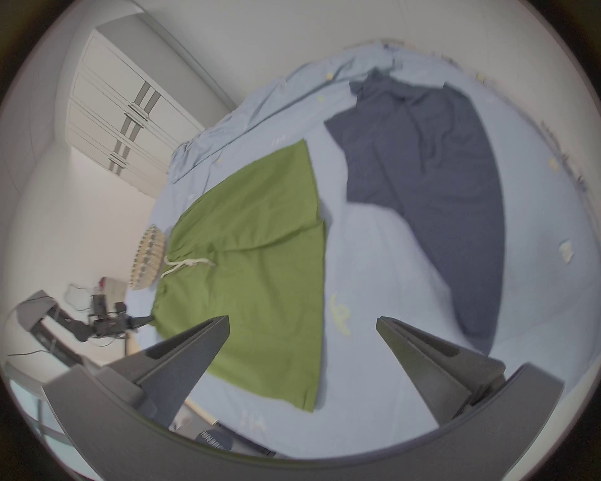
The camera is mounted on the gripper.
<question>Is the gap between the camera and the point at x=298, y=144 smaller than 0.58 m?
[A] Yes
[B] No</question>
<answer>[A] Yes</answer>
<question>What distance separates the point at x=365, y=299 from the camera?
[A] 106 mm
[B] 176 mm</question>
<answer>[B] 176 mm</answer>
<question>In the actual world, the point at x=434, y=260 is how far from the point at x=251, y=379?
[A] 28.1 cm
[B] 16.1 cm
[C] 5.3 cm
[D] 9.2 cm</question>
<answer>[A] 28.1 cm</answer>
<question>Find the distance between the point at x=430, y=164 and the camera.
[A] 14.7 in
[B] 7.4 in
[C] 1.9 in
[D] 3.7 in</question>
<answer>[B] 7.4 in</answer>
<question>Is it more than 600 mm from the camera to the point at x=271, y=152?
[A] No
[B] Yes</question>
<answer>[A] No</answer>
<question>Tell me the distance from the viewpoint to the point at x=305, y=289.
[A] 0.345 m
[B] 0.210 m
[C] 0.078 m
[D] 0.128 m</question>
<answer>[B] 0.210 m</answer>
